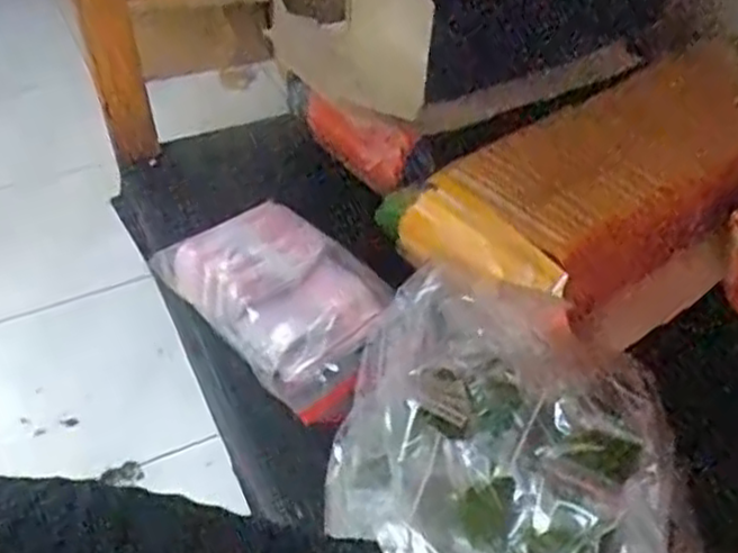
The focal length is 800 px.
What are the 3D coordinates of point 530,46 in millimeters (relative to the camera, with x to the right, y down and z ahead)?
(186, -265, 917)

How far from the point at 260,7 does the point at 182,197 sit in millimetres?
535

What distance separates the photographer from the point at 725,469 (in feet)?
2.546

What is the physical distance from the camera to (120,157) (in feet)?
3.585

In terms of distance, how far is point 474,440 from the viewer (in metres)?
0.639

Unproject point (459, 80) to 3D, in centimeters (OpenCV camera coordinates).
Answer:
(10.6, -22.9, 93.3)

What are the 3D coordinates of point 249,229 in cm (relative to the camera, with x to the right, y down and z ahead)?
(-12.6, -4.9, 84.3)

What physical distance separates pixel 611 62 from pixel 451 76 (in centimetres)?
19.5

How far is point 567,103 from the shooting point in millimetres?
938

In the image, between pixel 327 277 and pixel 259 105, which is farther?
pixel 259 105

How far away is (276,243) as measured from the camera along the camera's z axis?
0.833 meters

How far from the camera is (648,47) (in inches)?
37.23

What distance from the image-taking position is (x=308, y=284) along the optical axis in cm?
82.2

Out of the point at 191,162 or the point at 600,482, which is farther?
the point at 191,162

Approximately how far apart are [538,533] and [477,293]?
18.3 centimetres

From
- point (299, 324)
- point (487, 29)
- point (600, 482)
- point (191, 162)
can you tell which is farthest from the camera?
point (191, 162)

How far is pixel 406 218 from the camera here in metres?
0.852

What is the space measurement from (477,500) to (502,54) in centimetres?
53.4

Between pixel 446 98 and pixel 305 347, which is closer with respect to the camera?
pixel 305 347

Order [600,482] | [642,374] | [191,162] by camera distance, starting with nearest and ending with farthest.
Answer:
[600,482], [642,374], [191,162]

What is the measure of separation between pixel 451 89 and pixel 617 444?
491mm

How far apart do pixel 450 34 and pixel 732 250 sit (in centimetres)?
39.8

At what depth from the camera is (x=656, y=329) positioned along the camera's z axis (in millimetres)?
845
